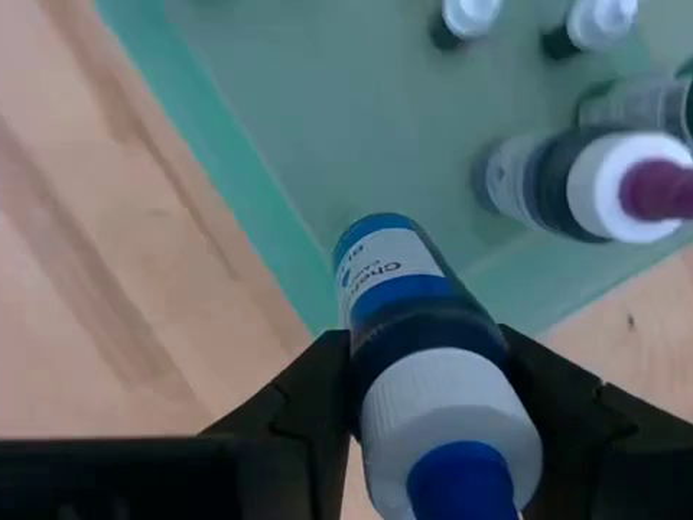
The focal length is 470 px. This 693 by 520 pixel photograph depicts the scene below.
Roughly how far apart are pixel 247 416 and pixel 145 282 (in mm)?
166

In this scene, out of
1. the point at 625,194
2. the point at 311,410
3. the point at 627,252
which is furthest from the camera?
the point at 627,252

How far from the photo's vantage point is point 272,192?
0.20m

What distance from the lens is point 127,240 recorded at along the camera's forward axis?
0.21 metres

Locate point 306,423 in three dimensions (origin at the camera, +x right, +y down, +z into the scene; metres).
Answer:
(-0.005, 0.022, 0.062)

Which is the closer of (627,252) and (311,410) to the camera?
(311,410)

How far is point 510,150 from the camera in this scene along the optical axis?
168 millimetres

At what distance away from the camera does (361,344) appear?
8.1cm

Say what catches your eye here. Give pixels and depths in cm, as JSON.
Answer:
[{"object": "blue bottle", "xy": [407, 325], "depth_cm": 7.9}]

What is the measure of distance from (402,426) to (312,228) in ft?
0.49

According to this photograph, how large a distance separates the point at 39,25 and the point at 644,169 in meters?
0.22

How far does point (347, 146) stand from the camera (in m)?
0.20

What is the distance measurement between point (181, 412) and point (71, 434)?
0.05 m

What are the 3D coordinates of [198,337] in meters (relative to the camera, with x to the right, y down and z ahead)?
(-0.068, 0.035, 0.218)

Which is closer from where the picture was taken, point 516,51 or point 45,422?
point 516,51

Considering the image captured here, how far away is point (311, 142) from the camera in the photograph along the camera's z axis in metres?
0.20

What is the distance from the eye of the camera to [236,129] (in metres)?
0.20

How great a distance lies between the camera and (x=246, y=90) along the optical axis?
0.20 meters
